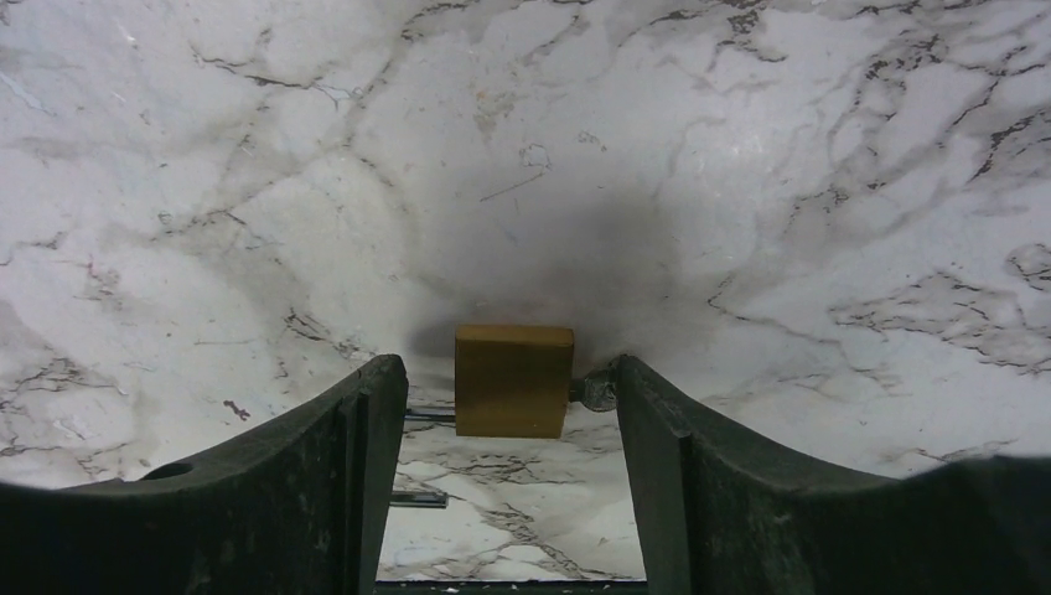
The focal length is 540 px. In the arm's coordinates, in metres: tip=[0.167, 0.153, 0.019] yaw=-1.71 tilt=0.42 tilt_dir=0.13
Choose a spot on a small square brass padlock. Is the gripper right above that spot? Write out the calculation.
Small square brass padlock: at (512, 358)
Spot straight below the gripper: (509, 368)
Offset right in the picture ≈ 0.002 m
Offset up in the picture ≈ 0.006 m
Picture right, in the arm's axes = (cos(yaw), sin(yaw)) = (cos(-1.71), sin(-1.71)) = (-0.139, -0.990)
Picture up, in the arm's axes = (-sin(yaw), cos(yaw)) = (0.990, -0.139)
Move = offset right × picture right + offset up × picture up = 0.002 × (-0.139, -0.990) + 0.006 × (0.990, -0.139) = (0.006, -0.003) m
Goal = tip + move = (0.167, 0.153) + (0.006, -0.003) = (0.173, 0.150) m
Distance to move = √(0.006² + (-0.003)²) = 0.007 m
Lined up (within 0.02 m)? 0.007 < 0.02, so yes
